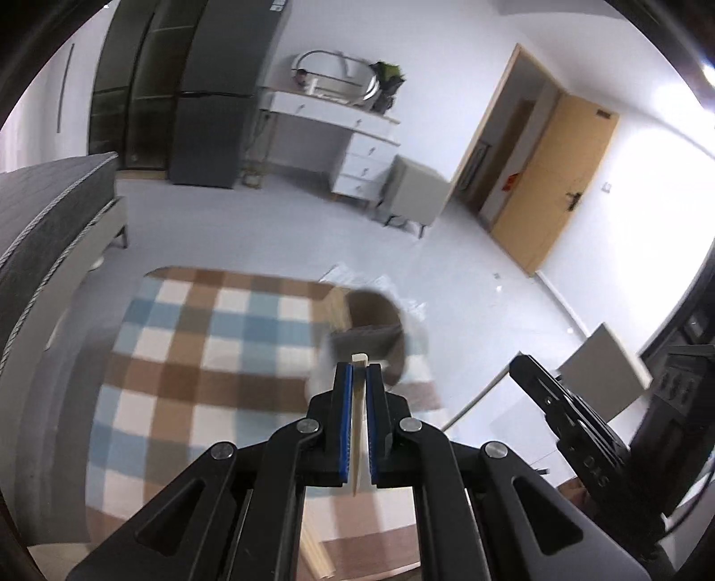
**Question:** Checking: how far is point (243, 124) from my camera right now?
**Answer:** 1.29 m.

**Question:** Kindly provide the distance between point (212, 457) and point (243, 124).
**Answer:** 1.78 m.

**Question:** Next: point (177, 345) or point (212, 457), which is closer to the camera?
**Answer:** Point (212, 457).

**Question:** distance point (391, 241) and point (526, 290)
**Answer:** 1.35 m.

